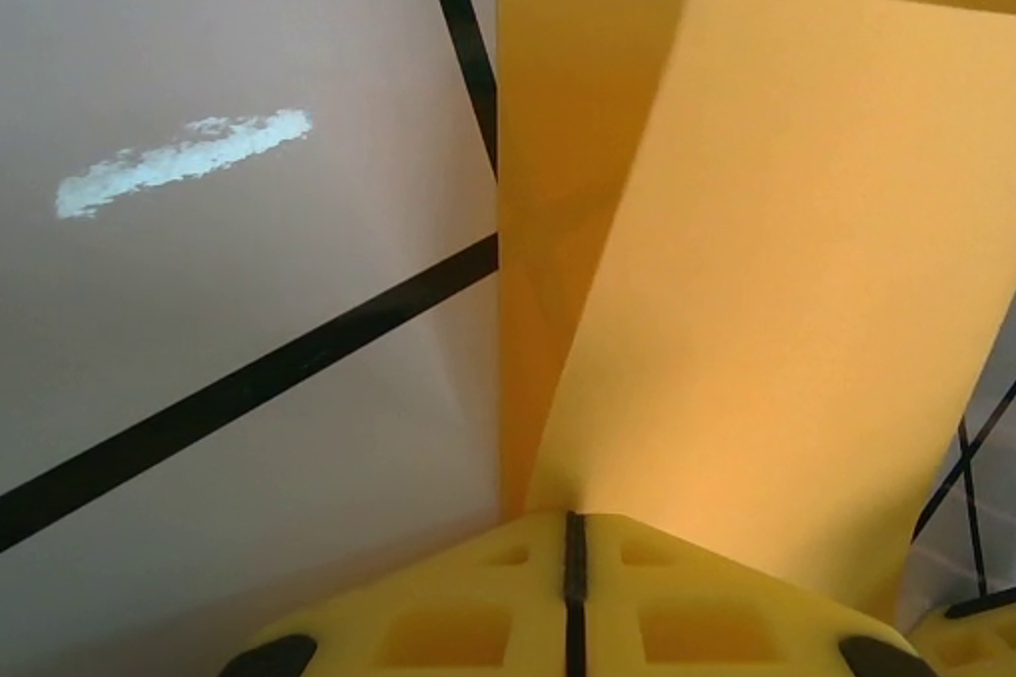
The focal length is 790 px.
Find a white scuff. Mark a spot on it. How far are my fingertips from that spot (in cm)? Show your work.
Where the fingertips would meet: pixel (575, 550), depth ~ 9.4 cm
White scuff: pixel (220, 140), depth ~ 6.8 cm
Ahead = object depth - fingertip depth = 6.8 - 9.4 = -2.6 cm
Right of the fingertips ~ -3.1 cm
Down from the fingertips ~ -4.5 cm
Distance = sqrt(ahead**2 + right**2 + down**2) = sqrt((-2.6)**2 + (-3.1)**2 + (-4.5)**2) = 6.1 cm
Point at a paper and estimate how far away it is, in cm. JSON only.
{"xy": [777, 188], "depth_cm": 8.6}
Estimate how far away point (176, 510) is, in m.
0.068
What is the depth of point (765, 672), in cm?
5.9
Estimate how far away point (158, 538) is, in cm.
6.7
